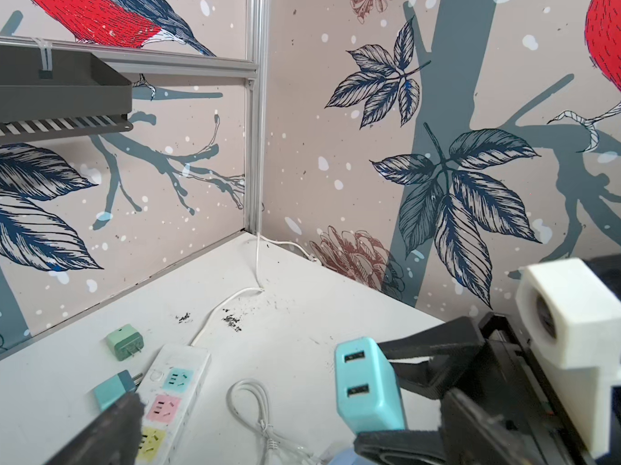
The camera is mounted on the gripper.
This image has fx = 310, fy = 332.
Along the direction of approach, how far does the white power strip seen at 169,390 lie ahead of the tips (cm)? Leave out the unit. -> 22.8
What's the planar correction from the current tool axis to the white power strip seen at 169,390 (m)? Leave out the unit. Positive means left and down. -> (0.164, 0.290)
